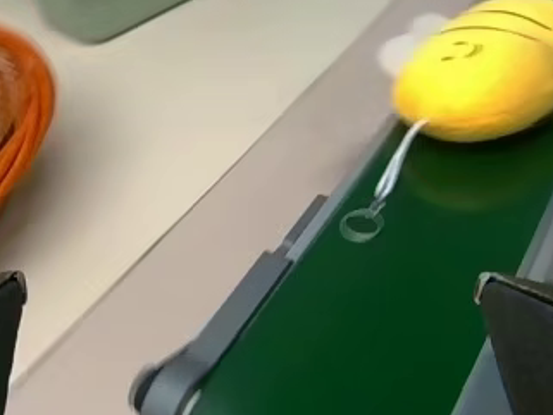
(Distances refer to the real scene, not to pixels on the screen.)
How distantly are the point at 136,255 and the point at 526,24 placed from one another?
8.96 inches

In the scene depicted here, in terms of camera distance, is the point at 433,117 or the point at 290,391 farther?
the point at 433,117

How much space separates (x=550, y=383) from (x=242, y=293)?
0.630ft

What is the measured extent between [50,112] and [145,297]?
0.421 feet

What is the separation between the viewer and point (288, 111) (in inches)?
19.14

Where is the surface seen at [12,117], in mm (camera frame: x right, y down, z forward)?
(-173, -59, 436)

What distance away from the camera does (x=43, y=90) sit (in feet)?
1.346

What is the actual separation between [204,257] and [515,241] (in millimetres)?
165

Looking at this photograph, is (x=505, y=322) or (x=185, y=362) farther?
(x=185, y=362)

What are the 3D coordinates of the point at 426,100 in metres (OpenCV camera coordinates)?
(0.067, -0.048, 0.326)

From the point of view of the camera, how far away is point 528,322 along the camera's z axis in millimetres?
95

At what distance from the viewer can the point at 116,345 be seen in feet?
1.101

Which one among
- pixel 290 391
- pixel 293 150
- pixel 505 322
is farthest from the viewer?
pixel 293 150

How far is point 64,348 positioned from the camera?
334mm

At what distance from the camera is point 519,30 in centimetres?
32.2

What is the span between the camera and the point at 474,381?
23.6 cm

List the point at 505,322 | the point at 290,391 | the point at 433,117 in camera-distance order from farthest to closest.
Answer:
1. the point at 433,117
2. the point at 290,391
3. the point at 505,322

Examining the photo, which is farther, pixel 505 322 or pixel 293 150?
pixel 293 150

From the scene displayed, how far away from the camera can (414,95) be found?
1.089 ft

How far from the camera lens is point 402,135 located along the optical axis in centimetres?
34.5

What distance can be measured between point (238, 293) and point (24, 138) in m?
0.181

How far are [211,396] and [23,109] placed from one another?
0.264m

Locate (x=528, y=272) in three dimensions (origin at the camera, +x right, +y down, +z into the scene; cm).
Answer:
(9.8, 2.6, 27.9)
